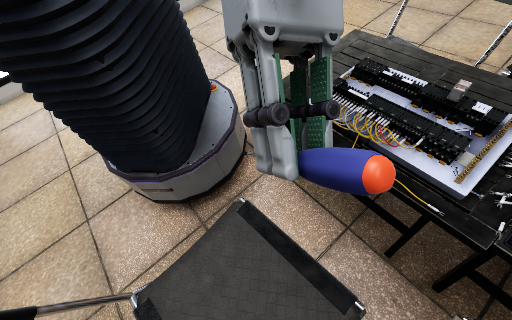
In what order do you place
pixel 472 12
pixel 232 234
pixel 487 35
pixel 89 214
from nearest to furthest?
pixel 232 234
pixel 89 214
pixel 487 35
pixel 472 12

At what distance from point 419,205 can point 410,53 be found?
18.88 inches

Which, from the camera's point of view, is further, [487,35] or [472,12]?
[472,12]

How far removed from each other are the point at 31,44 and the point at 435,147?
803 mm

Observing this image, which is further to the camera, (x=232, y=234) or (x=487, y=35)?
(x=487, y=35)

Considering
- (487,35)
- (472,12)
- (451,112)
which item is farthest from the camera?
(472,12)

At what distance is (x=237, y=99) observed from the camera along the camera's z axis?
136.7cm

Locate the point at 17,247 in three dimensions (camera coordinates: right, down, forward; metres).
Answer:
(-1.071, 0.393, 1.029)

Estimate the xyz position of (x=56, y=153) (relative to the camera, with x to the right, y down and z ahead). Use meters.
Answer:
(-1.183, -0.039, 1.358)

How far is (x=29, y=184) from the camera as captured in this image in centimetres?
124.6

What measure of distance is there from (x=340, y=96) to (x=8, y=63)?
73.7 cm

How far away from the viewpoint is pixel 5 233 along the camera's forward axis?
1.084 metres

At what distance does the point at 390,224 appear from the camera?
74.7 cm

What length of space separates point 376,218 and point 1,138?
90.46 inches

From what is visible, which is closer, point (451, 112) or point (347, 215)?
point (451, 112)

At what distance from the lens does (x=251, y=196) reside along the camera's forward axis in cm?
98.1

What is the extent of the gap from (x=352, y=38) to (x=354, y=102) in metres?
0.347

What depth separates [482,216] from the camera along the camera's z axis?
384 mm

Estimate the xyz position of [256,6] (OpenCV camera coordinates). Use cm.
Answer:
(0.0, -9.7, 14.4)

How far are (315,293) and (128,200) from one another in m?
0.937

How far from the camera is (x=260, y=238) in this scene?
0.580 metres

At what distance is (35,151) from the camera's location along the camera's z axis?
140.2 centimetres

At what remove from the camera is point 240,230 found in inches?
23.68
